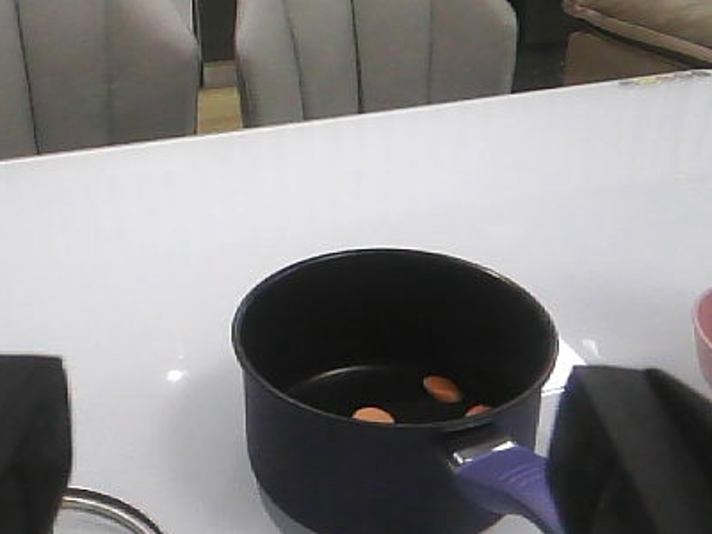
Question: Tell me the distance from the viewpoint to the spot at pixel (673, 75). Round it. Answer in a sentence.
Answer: That's 1.15 metres.

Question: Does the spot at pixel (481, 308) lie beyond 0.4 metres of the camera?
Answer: Yes.

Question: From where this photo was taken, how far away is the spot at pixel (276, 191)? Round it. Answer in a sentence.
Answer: The depth is 0.82 metres.

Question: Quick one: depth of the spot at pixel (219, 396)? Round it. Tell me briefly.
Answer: About 0.55 metres from the camera.

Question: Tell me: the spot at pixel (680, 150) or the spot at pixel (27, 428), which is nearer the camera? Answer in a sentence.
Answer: The spot at pixel (27, 428) is closest.

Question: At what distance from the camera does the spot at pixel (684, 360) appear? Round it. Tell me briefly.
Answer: Roughly 0.59 metres from the viewpoint.

